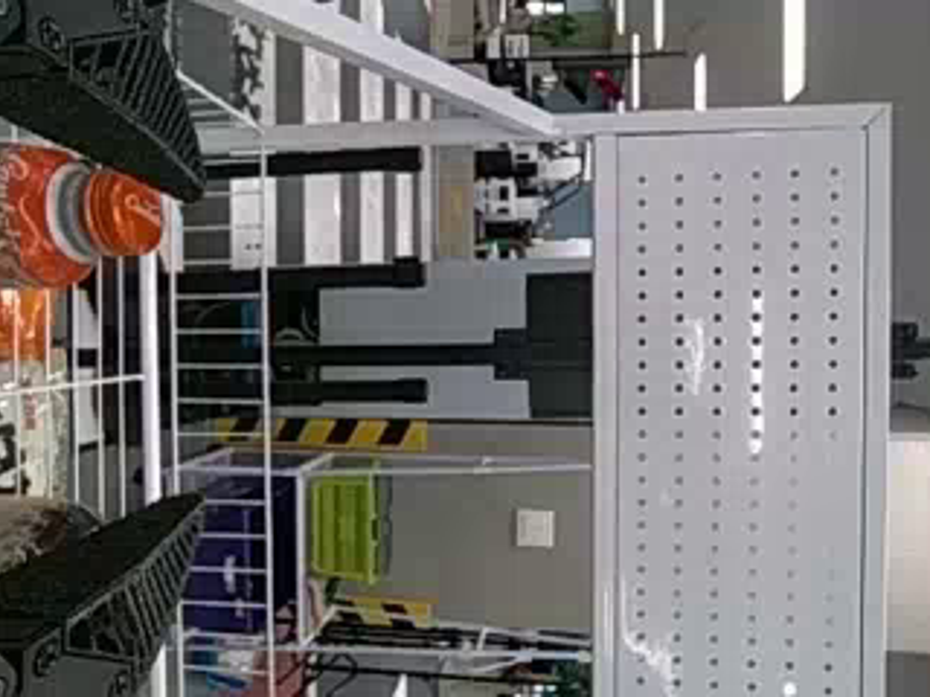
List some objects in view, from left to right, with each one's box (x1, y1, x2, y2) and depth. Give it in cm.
- lime green crate: [311, 476, 389, 584], 188.5 cm
- white perforated metal panel: [602, 128, 886, 697], 42.6 cm

